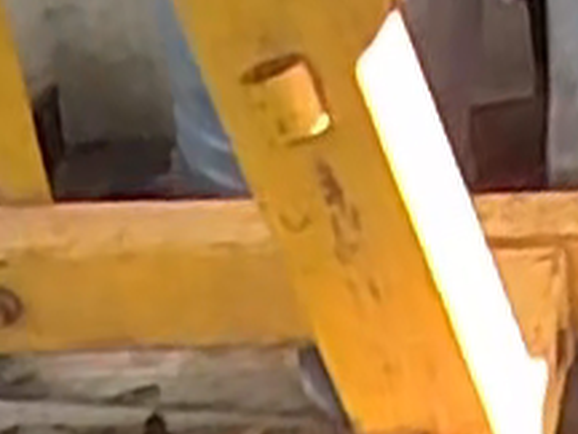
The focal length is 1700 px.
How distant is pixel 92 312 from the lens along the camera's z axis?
1043 millimetres

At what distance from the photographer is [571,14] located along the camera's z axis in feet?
3.559

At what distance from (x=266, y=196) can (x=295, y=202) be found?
1.3 cm

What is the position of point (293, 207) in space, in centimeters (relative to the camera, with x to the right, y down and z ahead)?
(0.2, -0.4, 72.7)

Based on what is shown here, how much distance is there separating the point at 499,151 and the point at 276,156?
70.2cm

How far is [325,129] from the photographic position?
69.5 centimetres

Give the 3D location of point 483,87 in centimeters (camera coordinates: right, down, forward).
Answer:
(15.6, -10.5, 137.2)

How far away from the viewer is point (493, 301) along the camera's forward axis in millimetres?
808

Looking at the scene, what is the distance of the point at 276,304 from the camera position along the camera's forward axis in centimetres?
105.0

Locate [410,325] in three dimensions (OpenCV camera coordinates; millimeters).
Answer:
(55, 49, 765)

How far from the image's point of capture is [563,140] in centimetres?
116.7

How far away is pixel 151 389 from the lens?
46.72 inches

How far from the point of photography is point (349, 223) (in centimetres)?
73.3

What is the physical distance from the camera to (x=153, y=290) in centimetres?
102.5
